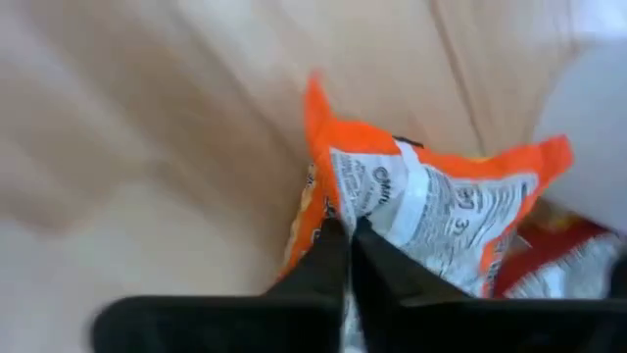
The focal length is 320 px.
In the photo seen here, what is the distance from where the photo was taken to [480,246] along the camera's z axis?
120mm

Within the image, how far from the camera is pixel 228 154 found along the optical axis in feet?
0.377

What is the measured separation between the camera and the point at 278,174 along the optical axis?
12.4 centimetres

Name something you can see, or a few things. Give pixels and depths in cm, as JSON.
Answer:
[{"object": "white plant pot", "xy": [598, 127], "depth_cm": 16.4}]

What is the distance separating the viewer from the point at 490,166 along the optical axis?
0.394 ft

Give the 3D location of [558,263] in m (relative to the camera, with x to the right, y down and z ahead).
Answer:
(0.120, 0.042, 0.158)

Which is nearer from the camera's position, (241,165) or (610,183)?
(241,165)

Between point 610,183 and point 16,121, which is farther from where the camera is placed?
point 610,183

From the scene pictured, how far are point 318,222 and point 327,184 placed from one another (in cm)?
1.6

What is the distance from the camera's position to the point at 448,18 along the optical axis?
13.0 cm

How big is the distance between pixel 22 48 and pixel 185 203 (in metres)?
0.062

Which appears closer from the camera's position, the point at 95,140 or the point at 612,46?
the point at 95,140

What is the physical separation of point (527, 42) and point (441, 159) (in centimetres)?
8.6

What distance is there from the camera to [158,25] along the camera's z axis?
0.313 ft

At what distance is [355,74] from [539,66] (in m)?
0.102

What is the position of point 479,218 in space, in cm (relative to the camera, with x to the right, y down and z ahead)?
(5.7, 1.4, 11.4)

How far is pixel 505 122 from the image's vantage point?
0.160m

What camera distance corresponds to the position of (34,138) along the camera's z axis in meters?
0.093
